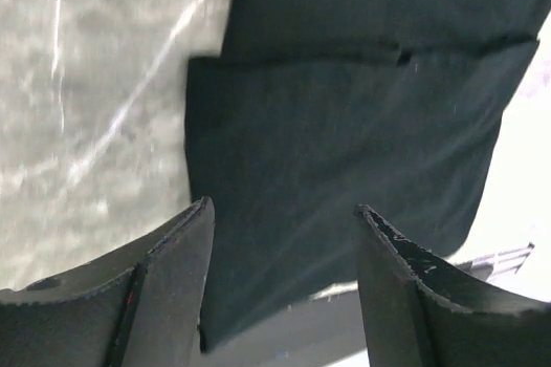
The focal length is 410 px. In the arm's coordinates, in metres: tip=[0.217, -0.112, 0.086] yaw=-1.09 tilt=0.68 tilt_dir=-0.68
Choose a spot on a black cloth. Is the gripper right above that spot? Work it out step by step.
Black cloth: at (361, 82)
Where the gripper would land: (194, 124)
Error right in the image ≈ 0.101 m
Error up in the image ≈ -0.001 m
Image right, in the arm's axes = (cos(yaw), sin(yaw)) = (cos(-1.09), sin(-1.09)) = (0.462, -0.887)
Image up, in the arm's axes = (-sin(yaw), cos(yaw)) = (0.887, 0.462)
Move = error right · image right + error up · image up = 0.101 · (0.462, -0.887) + (-0.001) · (0.887, 0.462) = (0.046, -0.090) m
Goal = tip + move = (0.217, -0.112) + (0.046, -0.090) = (0.263, -0.202) m
Length of the move = √(0.046² + (-0.090)²) = 0.101 m
Lined up (within 0.02 m)? 0.101 ≥ 0.02, so no
